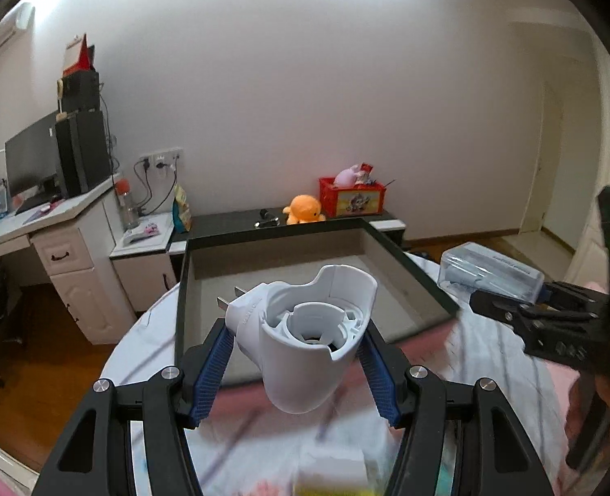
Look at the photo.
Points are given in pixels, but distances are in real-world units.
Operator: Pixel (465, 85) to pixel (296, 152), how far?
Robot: 146.4 centimeters or so.
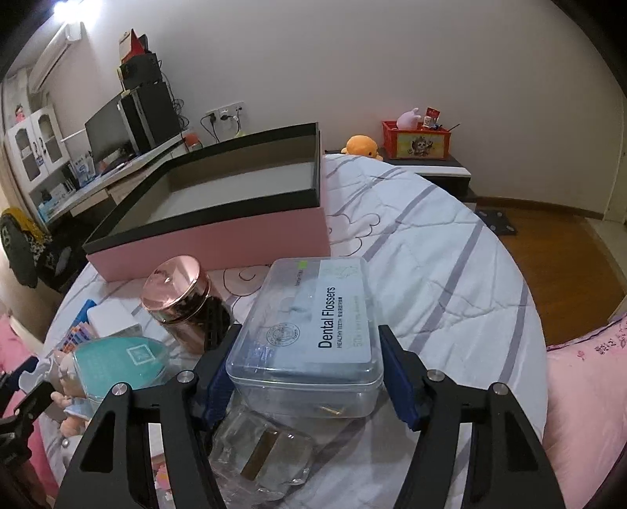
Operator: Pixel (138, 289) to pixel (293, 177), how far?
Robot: 23.0 centimeters or so.
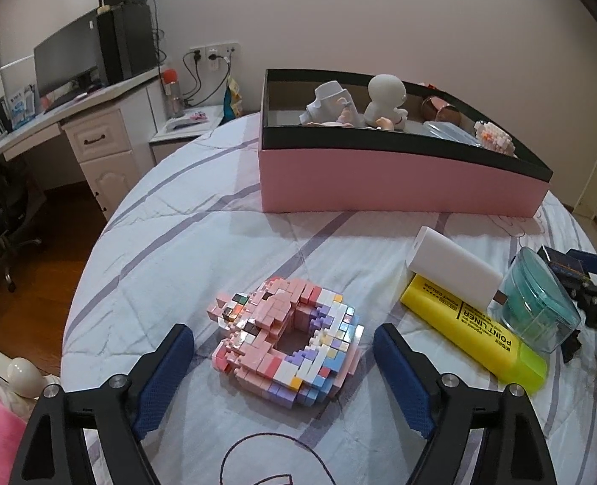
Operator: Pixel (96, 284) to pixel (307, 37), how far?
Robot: 133.0 centimeters or so.
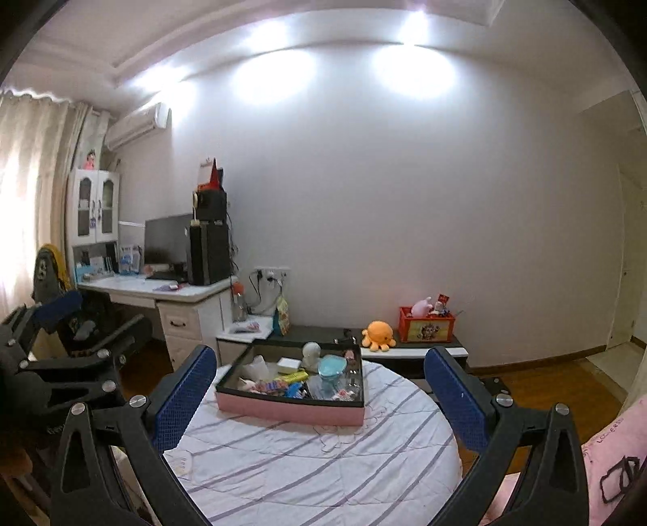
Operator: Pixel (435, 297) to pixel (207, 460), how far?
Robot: 156.1 centimeters or so.
